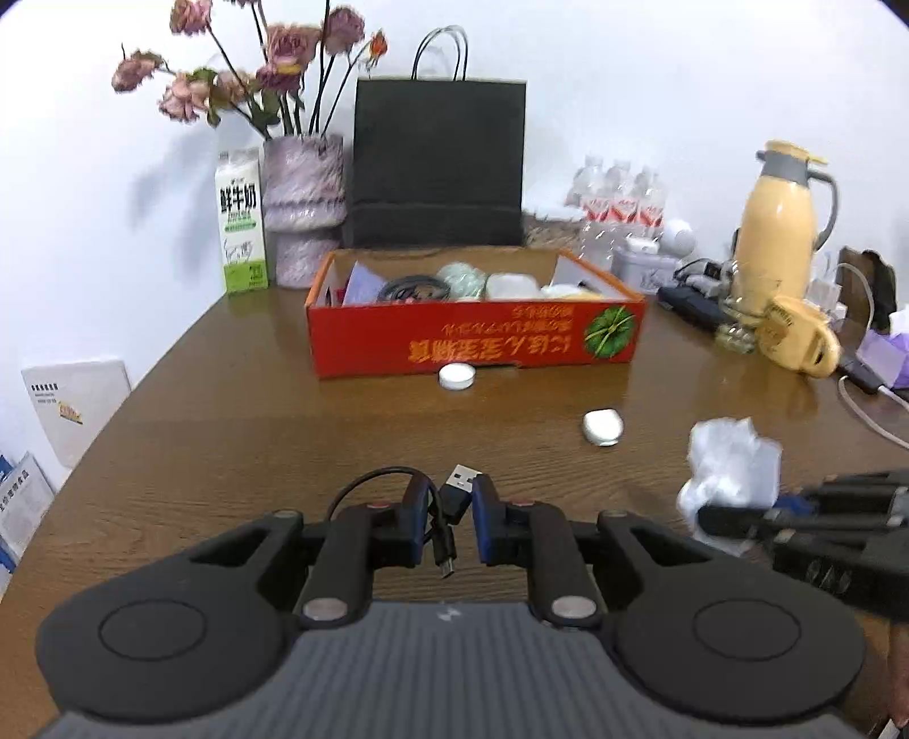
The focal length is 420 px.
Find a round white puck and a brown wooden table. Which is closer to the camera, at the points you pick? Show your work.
Round white puck: pixel (455, 376), depth ≈ 37.1 cm
Brown wooden table: pixel (238, 431), depth ≈ 30.7 cm
Compare the depths: 30.7 < 37.1
Closer: brown wooden table
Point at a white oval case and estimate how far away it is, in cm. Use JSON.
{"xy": [603, 427], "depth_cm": 30.4}
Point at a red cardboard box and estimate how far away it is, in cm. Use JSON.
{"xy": [477, 336], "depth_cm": 37.8}
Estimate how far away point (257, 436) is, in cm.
30.2
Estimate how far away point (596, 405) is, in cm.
35.5
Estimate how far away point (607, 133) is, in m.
0.648
